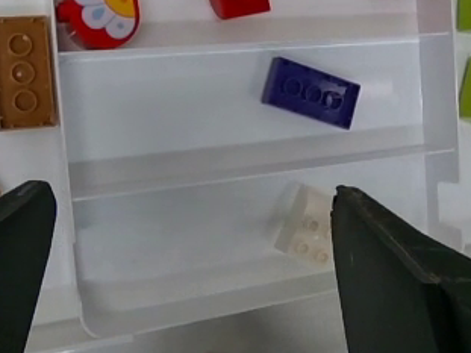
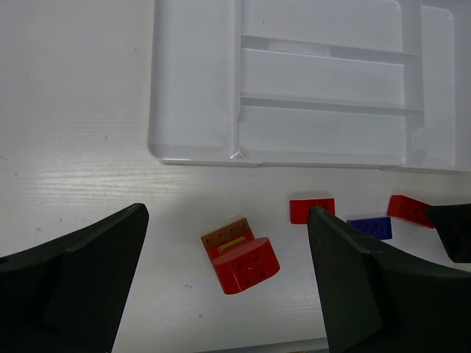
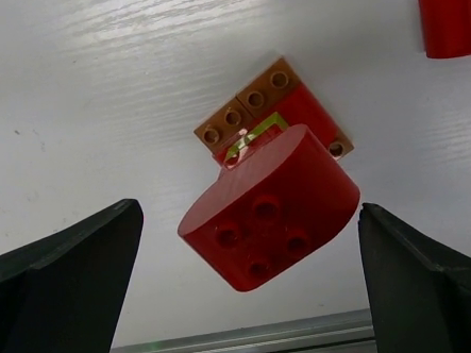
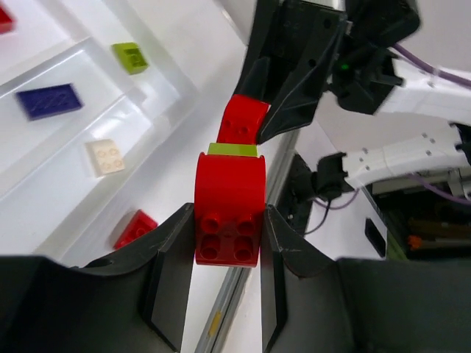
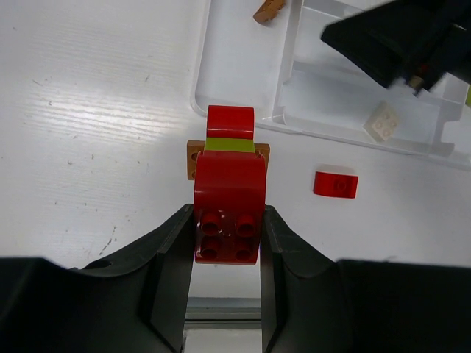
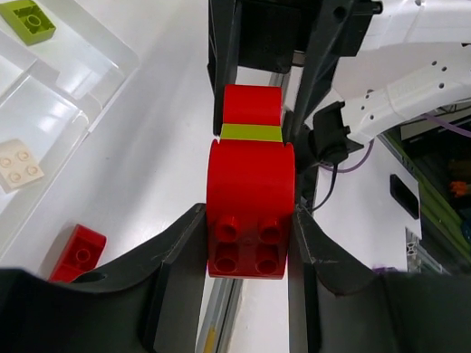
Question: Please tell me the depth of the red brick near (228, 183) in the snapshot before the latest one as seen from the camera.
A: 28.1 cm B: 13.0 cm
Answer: B: 13.0 cm

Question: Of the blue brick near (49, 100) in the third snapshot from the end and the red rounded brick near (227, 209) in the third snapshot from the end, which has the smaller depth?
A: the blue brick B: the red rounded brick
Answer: B: the red rounded brick

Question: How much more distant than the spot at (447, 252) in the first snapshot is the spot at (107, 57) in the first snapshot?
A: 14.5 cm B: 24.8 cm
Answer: B: 24.8 cm

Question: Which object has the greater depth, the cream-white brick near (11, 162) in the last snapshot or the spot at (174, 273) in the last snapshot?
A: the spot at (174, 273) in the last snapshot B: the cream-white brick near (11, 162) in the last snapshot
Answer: B: the cream-white brick near (11, 162) in the last snapshot

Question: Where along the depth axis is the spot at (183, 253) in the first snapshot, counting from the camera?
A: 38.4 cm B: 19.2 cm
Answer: A: 38.4 cm

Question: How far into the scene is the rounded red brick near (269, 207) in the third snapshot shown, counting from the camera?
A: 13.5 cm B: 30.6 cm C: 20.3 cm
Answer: A: 13.5 cm

